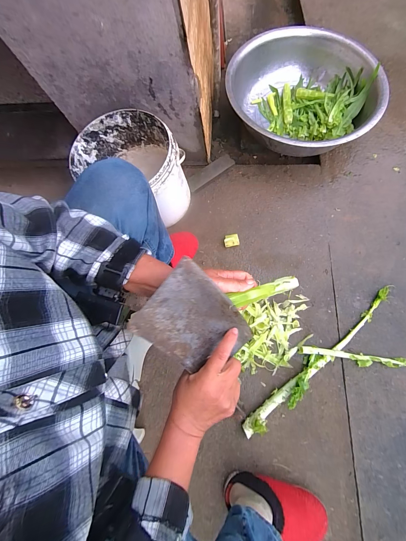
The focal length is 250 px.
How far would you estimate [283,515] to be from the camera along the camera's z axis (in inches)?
22.66

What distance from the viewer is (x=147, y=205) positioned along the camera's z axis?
43.9 centimetres

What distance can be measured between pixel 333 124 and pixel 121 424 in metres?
1.01

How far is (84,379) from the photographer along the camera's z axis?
279mm

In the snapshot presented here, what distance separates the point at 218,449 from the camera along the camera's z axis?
697 mm

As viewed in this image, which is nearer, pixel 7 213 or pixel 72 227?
pixel 7 213

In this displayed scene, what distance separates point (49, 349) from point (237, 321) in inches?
8.77

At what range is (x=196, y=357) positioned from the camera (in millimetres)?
356

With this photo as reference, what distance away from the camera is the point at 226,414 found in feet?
1.16

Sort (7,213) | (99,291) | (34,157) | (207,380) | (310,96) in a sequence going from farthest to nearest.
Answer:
(34,157) > (310,96) > (99,291) > (207,380) > (7,213)

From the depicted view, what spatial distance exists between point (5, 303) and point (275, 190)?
0.80 m

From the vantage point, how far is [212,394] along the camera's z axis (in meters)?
0.34

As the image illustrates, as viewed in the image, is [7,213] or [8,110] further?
[8,110]

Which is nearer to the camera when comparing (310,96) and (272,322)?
(272,322)

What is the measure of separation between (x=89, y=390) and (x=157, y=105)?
0.69m

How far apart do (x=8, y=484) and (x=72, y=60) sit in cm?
74.0

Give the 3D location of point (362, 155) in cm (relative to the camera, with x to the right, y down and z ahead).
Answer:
(60.4, -44.0, 81.8)

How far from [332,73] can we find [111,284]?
113.6cm

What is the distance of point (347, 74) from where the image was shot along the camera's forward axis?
0.81 meters

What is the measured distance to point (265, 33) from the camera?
2.582ft

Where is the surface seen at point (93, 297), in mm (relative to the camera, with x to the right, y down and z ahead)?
(-149, 32, 374)

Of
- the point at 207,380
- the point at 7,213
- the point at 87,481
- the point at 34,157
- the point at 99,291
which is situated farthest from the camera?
the point at 34,157

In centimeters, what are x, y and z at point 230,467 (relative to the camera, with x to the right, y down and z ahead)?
(7.8, 48.0, 68.1)
